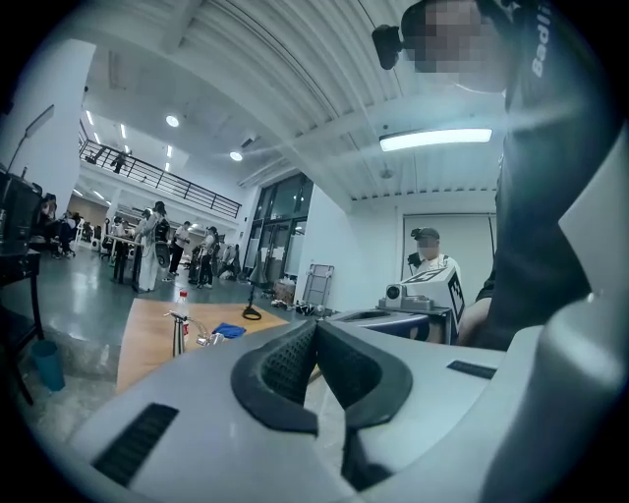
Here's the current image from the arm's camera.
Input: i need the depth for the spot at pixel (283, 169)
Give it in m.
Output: 5.27m
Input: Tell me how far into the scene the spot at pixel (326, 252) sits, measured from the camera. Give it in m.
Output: 3.47m
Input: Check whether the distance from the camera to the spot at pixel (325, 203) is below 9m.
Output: yes
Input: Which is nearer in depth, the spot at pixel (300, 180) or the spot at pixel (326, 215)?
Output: the spot at pixel (326, 215)
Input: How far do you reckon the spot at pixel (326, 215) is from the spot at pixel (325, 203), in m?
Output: 0.36m
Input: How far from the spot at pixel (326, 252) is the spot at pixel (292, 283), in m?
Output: 1.25m
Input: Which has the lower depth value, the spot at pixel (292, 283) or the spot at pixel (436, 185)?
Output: the spot at pixel (436, 185)
